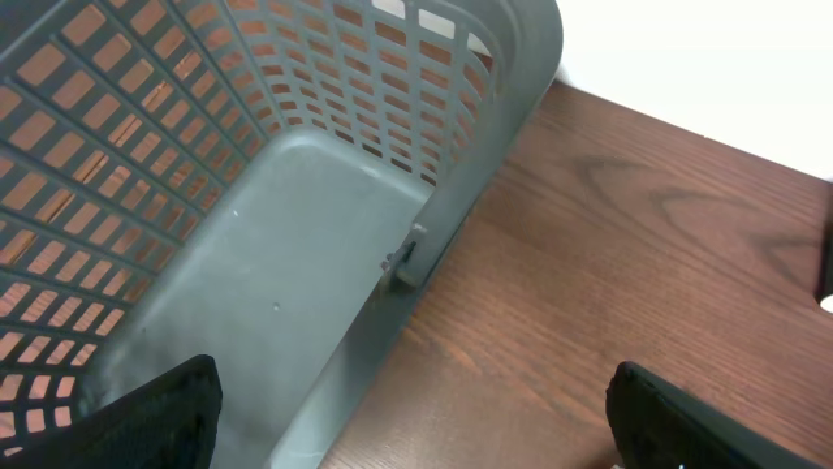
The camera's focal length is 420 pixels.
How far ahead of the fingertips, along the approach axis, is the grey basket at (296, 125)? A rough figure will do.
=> About 39 centimetres.
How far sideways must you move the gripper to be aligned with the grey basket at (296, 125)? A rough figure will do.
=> 14 centimetres to the left.
